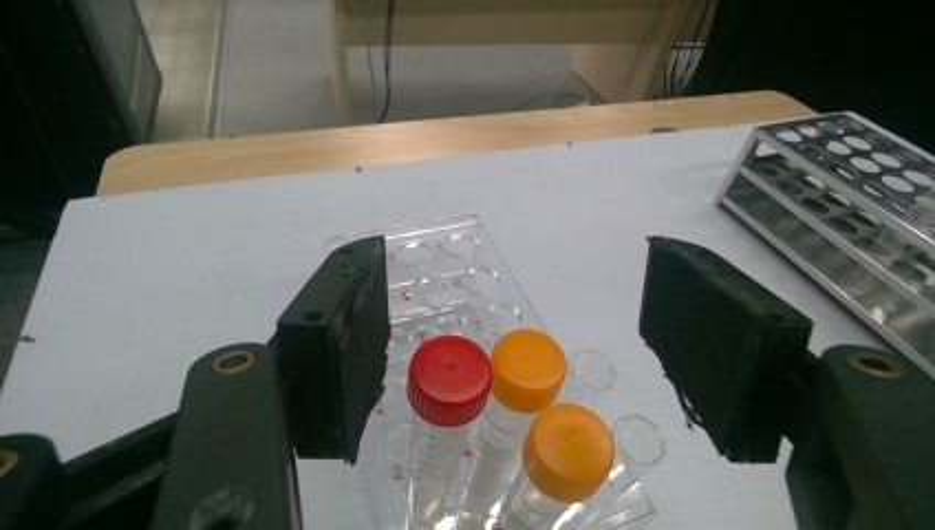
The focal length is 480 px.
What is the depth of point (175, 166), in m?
0.40
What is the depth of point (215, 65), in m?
2.01
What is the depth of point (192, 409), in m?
0.06
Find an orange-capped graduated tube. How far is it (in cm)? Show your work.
Position in the image: (570, 440)
Edges: (522, 460), (597, 486)
Size in the image = √((597 - 522)² + (486 - 460)²) = 79 px
True size ≈ 1.8 cm
Depth = focal length × true size / size in the image = 480 × 1.8 / 79 = 10.9 cm
